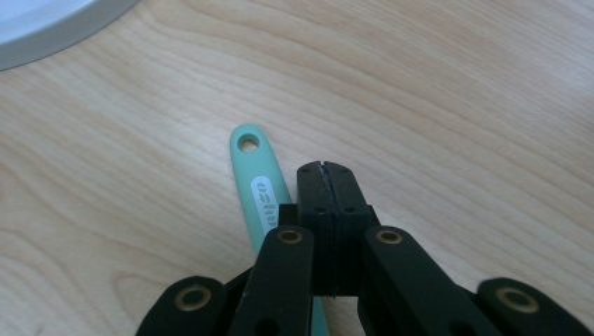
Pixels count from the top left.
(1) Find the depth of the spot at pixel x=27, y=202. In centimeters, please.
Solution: 11.0
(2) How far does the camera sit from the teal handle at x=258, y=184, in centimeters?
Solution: 11.2
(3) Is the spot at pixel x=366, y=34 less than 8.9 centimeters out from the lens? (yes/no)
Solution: No
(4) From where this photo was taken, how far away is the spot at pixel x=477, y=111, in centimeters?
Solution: 12.9
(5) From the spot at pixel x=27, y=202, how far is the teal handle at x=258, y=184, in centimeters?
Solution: 8.5
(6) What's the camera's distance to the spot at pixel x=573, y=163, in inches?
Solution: 4.9
